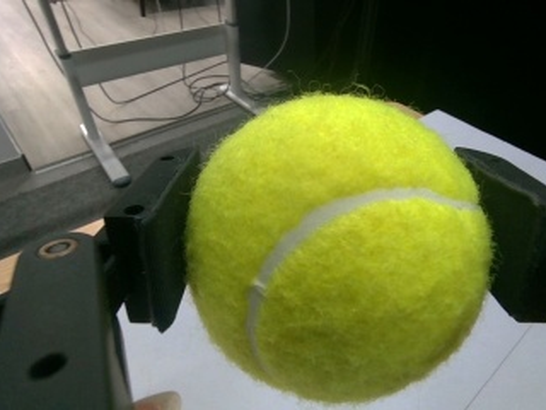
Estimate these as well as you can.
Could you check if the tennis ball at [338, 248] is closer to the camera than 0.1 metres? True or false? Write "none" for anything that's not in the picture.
True.
